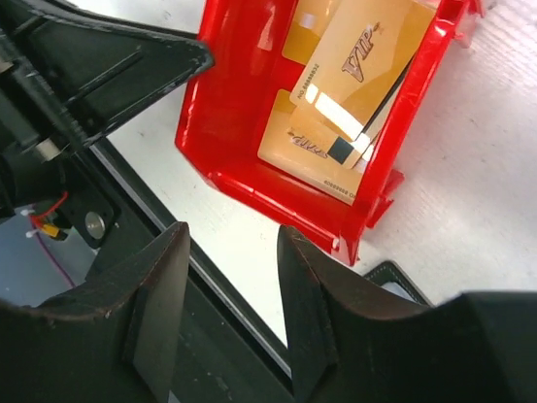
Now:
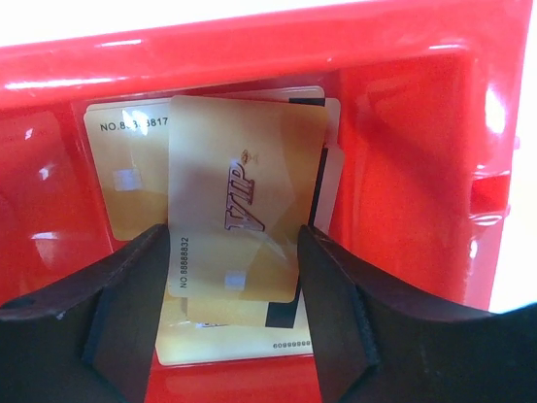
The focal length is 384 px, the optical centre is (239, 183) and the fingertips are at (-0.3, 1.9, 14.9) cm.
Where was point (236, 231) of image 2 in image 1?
[346, 74]
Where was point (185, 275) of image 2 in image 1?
[304, 90]
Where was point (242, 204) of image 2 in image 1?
[359, 57]
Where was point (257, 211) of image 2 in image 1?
[365, 66]
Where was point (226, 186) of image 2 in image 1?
[356, 41]
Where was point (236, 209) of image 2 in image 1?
[354, 59]
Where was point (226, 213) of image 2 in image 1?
[347, 59]
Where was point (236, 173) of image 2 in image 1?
[366, 35]
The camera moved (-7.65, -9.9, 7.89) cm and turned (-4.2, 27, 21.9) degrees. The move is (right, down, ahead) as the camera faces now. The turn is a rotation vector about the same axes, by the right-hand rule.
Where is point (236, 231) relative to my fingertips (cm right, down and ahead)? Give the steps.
Same point in image 1: (346, 74)
Lens distortion: small
Without the rotation = (346, 74) rotated by (4.2, -27, -21.9) degrees = (110, 44)
Shift in y = 44 - 231 = -187 px
Pixels from centre = 44 - 183 = -139 px
Depth = (focal length * move down - pixels from centre * move ahead) / shift = (384 * (-9.9) - (-139) * 7.89) / (-187) = (-3801.6 - (-1096.71)) / (-187) = -2704.89 / (-187) = 14.5 cm
Right of the camera = (x - centre x) * depth / focal length = (236 - 239) * 14.5 / 384 = -0.1 cm
Down from the camera = (y - centre y) * depth / focal length = (231 - 183) * 14.5 / 384 = 1.8 cm
From the fingertips = (right, down, depth) - fingertips = (-0.1, 1.8, 14.5) - (-0.3, 1.9, 14.9) = (0.2, -0.1, -0.4) cm
Is that point where the fingertips would close? yes
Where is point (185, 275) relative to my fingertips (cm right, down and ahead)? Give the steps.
Same point in image 1: (304, 90)
Lens distortion: small
Without the rotation = (304, 90) rotated by (4.2, -27, -21.9) degrees = (73, 71)
Shift in y = 71 - 275 = -204 px
Pixels from centre = 71 - 183 = -112 px
Depth = (focal length * move down - pixels from centre * move ahead) / shift = (384 * (-9.9) - (-112) * 7.89) / (-204) = (-3801.6 - (-883.68)) / (-204) = -2917.92 / (-204) = 14.3 cm
Right of the camera = (x - centre x) * depth / focal length = (185 - 239) * 14.3 / 384 = -2.0 cm
Down from the camera = (y - centre y) * depth / focal length = (275 - 183) * 14.3 / 384 = 3.4 cm
From the fingertips = (right, down, depth) - fingertips = (-2.0, 3.4, 14.3) - (-0.3, 1.9, 14.9) = (-1.7, 1.5, -0.6) cm
Is that point where the fingertips would close? yes
